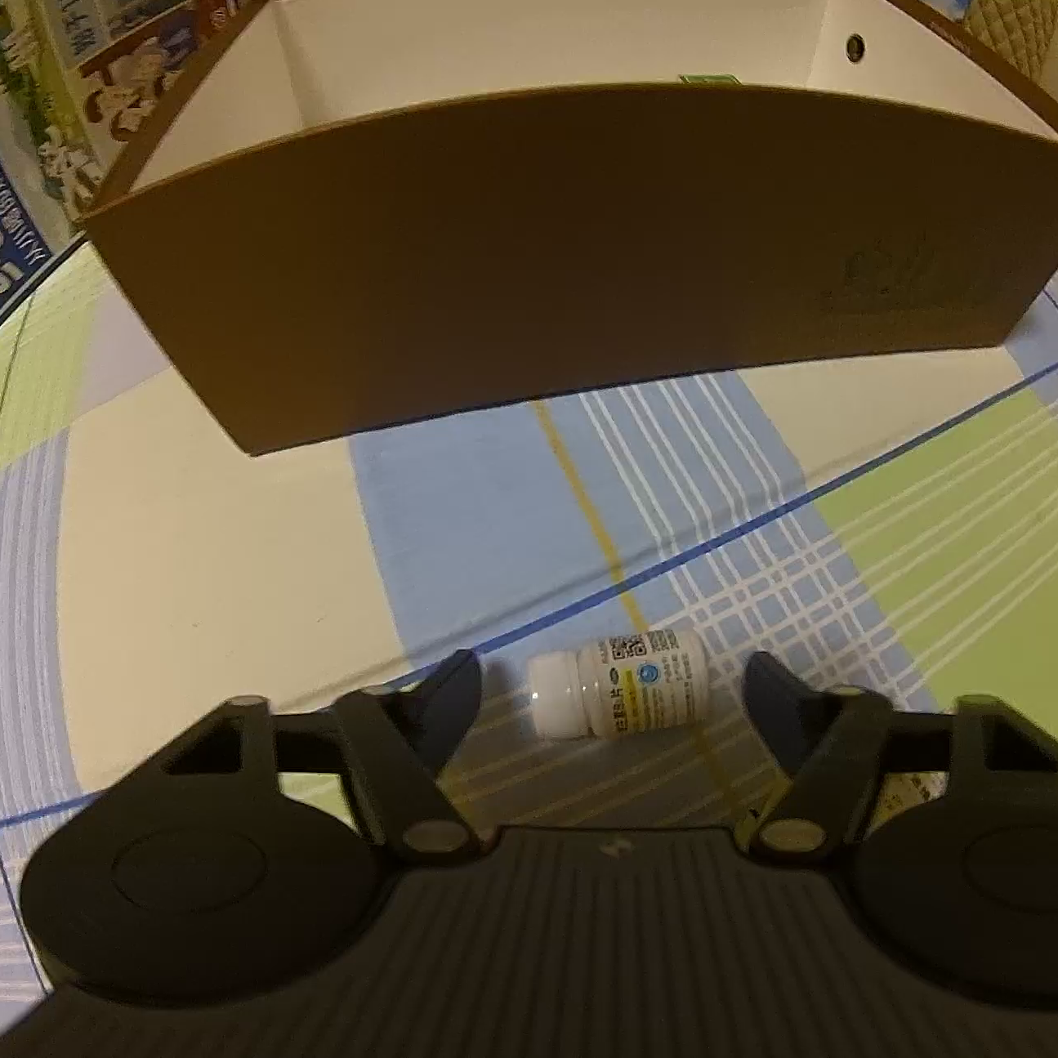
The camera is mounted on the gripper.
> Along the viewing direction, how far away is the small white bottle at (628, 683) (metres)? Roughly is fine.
about 0.15 metres
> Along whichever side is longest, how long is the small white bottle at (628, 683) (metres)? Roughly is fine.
about 0.05 metres
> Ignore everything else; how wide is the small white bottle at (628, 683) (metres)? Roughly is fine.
about 0.03 metres
